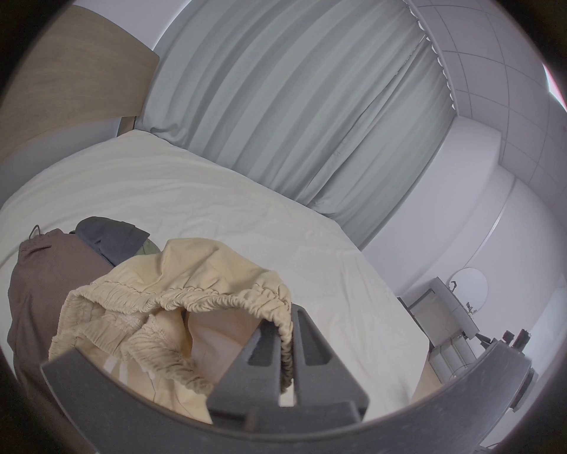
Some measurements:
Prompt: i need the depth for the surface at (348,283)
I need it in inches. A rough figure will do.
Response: 26 inches.

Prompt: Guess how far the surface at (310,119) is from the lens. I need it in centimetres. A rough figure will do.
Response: 96 centimetres.

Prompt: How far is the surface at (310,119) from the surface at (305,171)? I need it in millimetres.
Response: 423 millimetres.

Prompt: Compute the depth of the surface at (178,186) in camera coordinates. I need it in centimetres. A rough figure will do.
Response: 49 centimetres.

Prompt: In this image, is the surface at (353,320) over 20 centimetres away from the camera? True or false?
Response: True.

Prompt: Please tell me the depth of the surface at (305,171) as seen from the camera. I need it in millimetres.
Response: 1259 millimetres.

